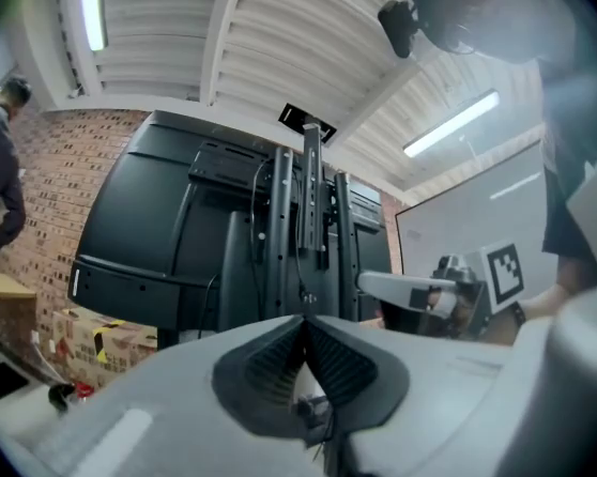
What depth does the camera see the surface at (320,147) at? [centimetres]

54.6

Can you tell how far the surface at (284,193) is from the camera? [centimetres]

36.2

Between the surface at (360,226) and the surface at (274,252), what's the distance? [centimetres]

36.6

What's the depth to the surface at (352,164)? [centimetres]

197.8

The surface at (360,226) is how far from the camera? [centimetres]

55.6

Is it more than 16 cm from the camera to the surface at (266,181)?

Yes

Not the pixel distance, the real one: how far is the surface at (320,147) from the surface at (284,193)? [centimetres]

31.8

